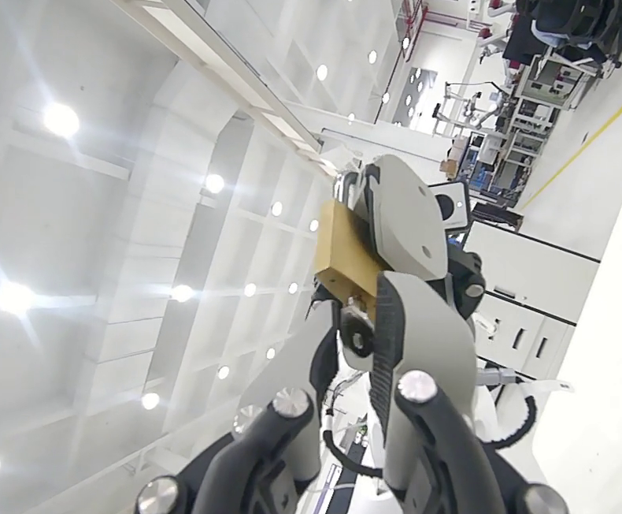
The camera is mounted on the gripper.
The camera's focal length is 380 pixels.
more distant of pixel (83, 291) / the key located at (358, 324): Pixel (83, 291).
